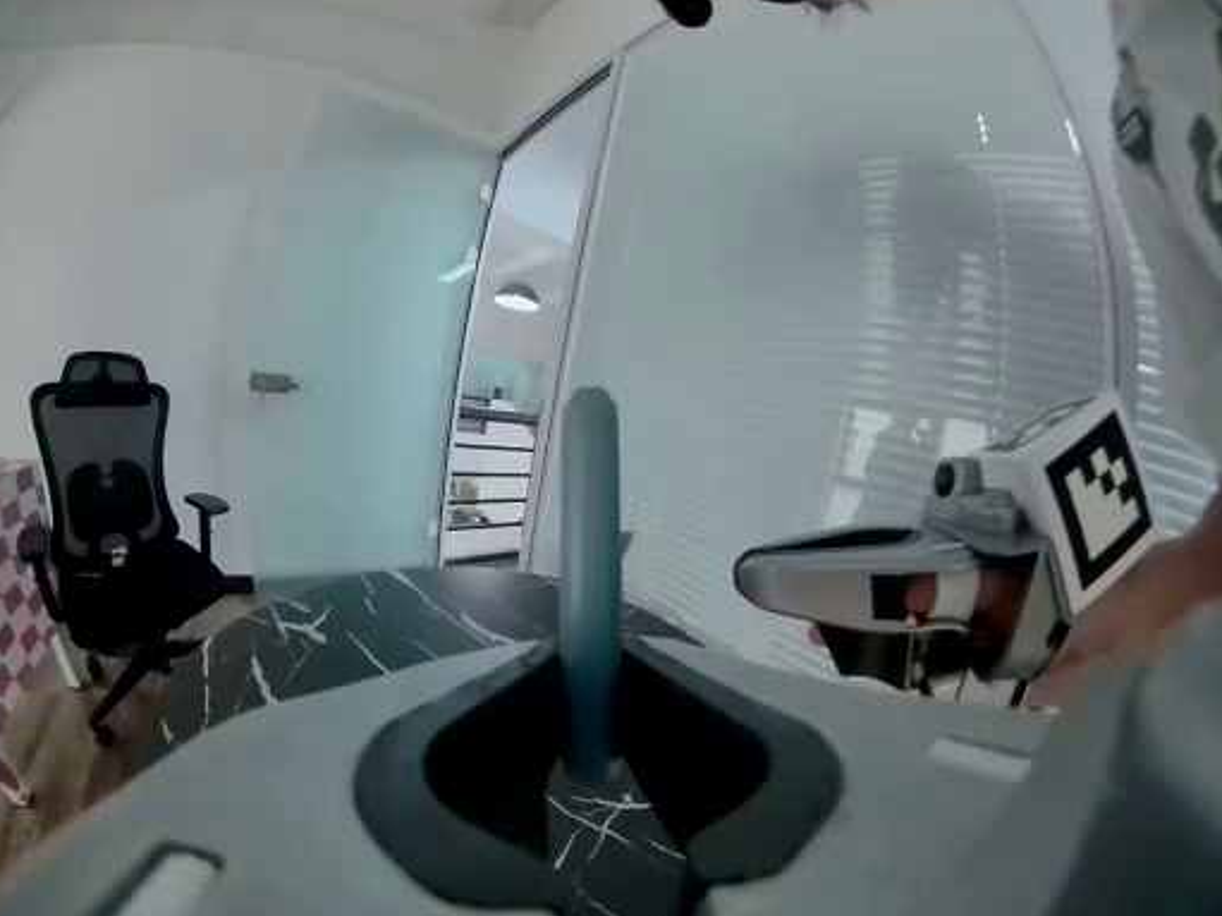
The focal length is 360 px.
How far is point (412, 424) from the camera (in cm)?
161.8
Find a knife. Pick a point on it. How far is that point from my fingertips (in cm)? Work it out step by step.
Where the fingertips would meet: at (616, 635), depth ≈ 11.0 cm
Knife: at (587, 534), depth ≈ 9.5 cm
Forward = object depth − fingertip depth = 9.5 − 11.0 = -1.5 cm
Right of the fingertips ≈ -0.9 cm
Down from the fingertips ≈ -3.6 cm
Distance = √(forward² + right² + down²) = √((-1.5)² + (-0.9)² + (-3.6)²) = 4.0 cm
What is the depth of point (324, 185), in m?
1.068
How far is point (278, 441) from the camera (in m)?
1.229
